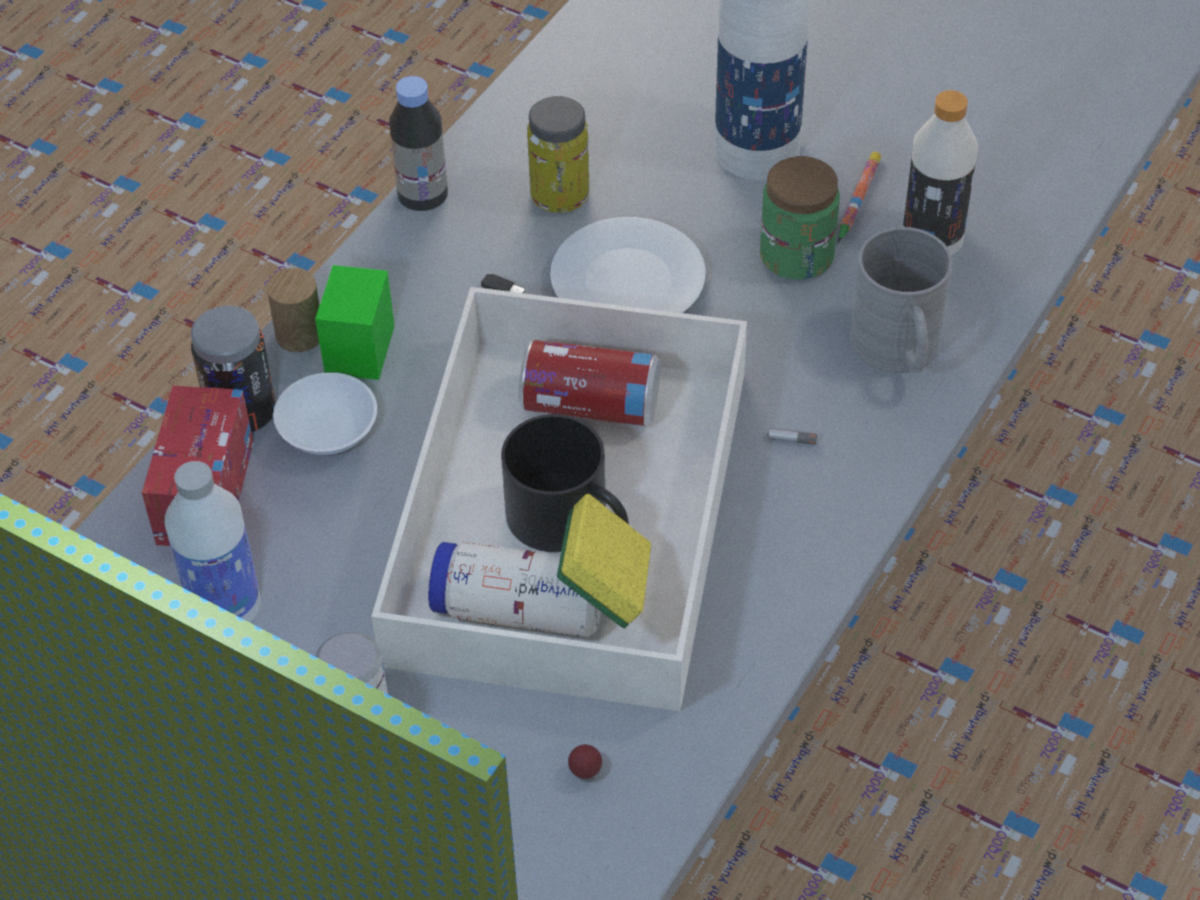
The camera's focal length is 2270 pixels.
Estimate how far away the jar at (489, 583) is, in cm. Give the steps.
Actual span: about 13.0 cm
Endpoints: (430, 575), (581, 597)
Apparent span = sqrt((581 - 430)^2 + (597 - 575)^2) = 153 px
Distance from the camera = focal length * actual span / apparent span = 2270 * 13.0 / 153 = 192.9 cm
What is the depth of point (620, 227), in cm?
225.3
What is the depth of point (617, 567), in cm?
189.0
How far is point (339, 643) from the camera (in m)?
1.795
